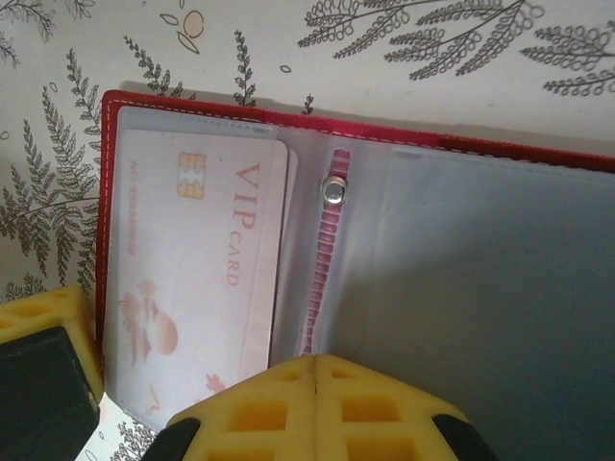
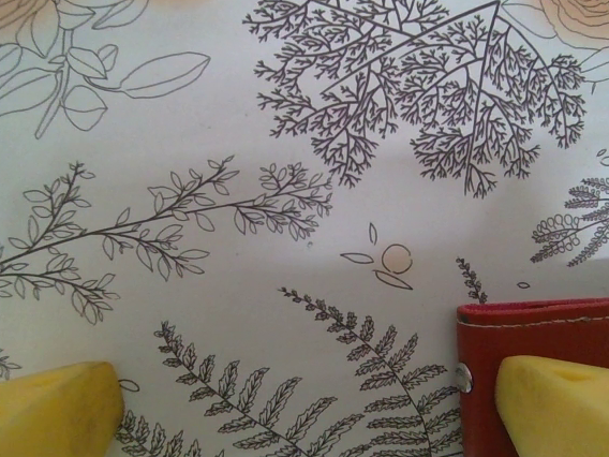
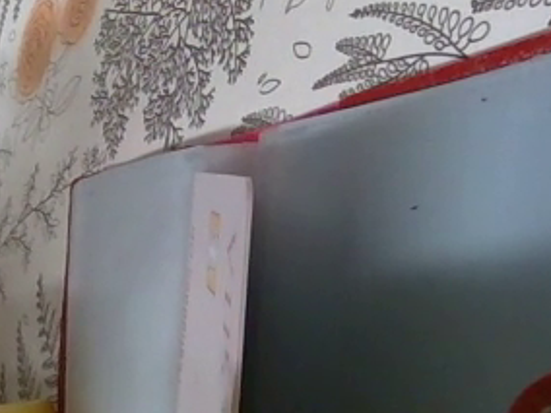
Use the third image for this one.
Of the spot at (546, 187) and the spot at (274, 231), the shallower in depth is the spot at (546, 187).
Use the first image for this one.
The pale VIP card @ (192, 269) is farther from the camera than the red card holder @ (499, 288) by 3 centimeters.
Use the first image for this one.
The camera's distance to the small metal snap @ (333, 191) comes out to 9 centimeters.
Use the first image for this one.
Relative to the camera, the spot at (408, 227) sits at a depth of 8 centimeters.
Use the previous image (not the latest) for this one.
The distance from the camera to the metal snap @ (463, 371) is 10 centimeters.
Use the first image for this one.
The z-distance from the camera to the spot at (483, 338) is 8 centimeters.
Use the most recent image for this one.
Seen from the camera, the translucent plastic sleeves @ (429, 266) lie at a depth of 10 centimeters.
